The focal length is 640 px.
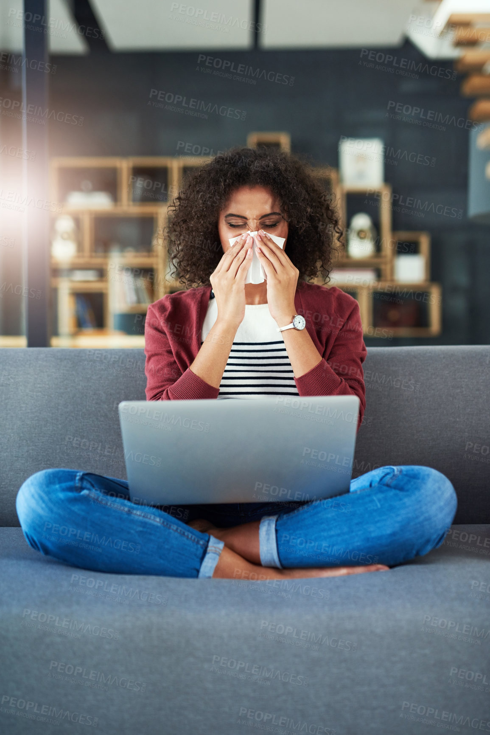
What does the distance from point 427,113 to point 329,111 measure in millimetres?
752

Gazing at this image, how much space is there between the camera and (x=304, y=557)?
115 cm

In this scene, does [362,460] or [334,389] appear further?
[362,460]

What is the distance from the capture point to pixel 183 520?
1.34 metres

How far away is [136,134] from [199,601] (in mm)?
4585

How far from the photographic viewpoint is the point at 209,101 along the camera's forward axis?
4.95m

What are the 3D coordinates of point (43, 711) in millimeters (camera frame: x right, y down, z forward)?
(-304, 520, 968)

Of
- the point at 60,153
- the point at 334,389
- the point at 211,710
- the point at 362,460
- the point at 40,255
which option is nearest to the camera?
the point at 211,710

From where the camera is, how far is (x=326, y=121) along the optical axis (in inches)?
193

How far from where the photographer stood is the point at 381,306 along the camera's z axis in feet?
16.3

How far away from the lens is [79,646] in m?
0.97

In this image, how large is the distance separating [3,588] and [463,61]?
4.32 metres

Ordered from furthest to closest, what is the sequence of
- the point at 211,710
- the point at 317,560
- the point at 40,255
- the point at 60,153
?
the point at 60,153
the point at 40,255
the point at 317,560
the point at 211,710

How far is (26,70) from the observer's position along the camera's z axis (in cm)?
207

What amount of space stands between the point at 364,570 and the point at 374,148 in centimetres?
429

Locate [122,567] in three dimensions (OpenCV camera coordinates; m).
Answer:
(-0.21, 0.34, 1.11)

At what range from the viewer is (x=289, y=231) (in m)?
1.77

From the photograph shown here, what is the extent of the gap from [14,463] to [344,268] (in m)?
3.58

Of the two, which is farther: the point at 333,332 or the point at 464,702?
the point at 333,332

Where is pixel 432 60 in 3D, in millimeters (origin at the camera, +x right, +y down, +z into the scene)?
(1436, -2341, 4887)

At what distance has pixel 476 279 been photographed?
16.3ft

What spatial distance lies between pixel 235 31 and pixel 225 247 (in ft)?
12.4

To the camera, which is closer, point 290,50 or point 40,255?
point 40,255
